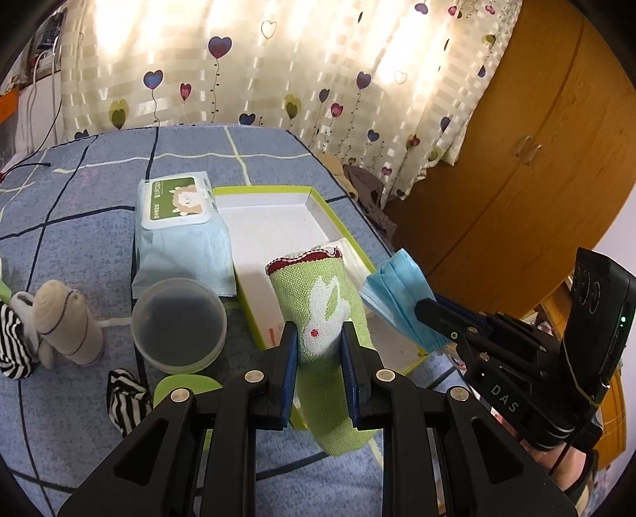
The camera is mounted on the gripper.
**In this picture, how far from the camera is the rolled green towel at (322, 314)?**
107 mm.

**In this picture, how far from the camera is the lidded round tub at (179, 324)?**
133 mm.

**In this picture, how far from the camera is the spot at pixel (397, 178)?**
820 mm.

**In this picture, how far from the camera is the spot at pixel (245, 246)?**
245 mm.

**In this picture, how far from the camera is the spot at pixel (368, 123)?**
673 mm.

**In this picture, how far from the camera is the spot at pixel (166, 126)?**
365 mm.

